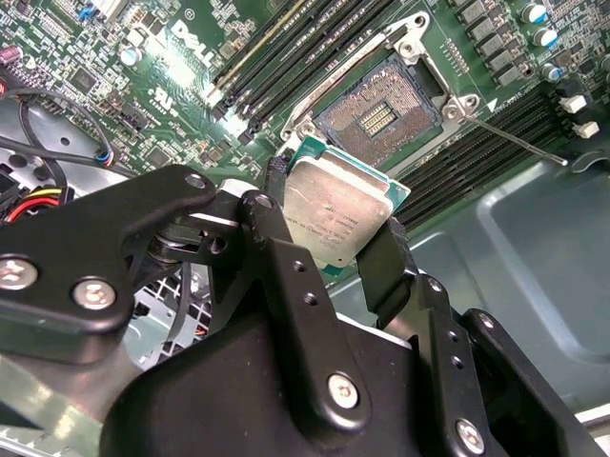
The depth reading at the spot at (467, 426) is 2.9 inches.
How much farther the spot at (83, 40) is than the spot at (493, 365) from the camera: 3.9 inches.
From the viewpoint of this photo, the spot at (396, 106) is 8.6 inches away.
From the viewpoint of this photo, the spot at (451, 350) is 3.7 inches away.
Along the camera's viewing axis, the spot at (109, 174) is 10.5 inches out.
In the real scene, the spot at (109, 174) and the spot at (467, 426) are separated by 10.6 inches, point to point.
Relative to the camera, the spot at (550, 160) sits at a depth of 9.4 inches.
